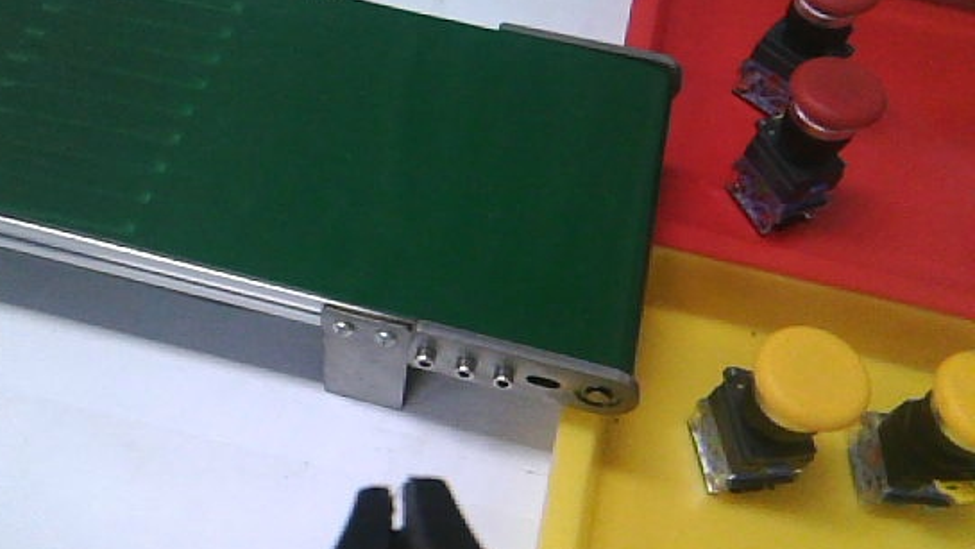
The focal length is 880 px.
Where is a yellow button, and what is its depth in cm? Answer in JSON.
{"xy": [814, 387], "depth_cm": 29.2}
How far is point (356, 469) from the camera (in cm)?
35.0
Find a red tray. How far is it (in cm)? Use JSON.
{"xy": [893, 235], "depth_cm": 41.7}
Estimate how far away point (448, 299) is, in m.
0.310
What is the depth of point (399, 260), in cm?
31.7
